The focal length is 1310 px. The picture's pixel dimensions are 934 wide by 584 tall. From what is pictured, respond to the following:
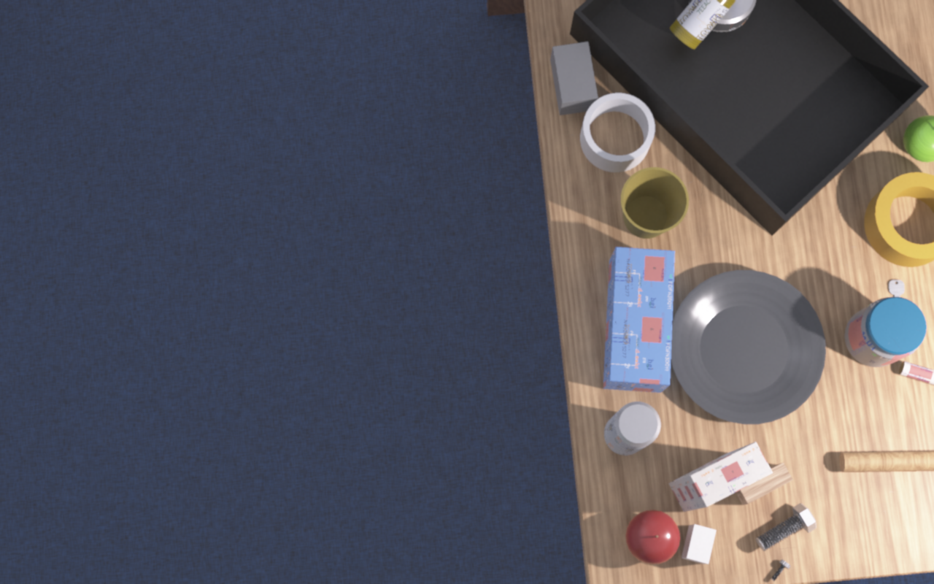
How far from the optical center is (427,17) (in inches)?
101.70

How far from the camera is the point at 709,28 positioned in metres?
1.697

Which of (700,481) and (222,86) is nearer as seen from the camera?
(700,481)

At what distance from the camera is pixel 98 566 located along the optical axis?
2.374 m

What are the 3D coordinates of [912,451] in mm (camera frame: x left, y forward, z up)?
(-554, 1631, -198)

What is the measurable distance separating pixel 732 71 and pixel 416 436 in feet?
3.230

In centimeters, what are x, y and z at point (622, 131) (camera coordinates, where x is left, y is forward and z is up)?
(-20.5, 173.0, 21.1)

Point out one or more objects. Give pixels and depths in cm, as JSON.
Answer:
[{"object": "plate", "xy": [747, 347], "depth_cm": 166.9}]

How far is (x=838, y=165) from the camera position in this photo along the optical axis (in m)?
1.643

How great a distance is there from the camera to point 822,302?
1685mm

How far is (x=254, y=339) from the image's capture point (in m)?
2.456

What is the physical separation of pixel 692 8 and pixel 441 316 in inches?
37.01

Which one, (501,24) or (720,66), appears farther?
(501,24)

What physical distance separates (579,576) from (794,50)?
42.00 inches

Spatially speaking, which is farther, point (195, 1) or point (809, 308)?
point (195, 1)

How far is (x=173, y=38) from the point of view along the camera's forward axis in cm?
257.5

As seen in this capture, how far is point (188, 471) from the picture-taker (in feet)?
7.898

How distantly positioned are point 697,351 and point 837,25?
18.52 inches
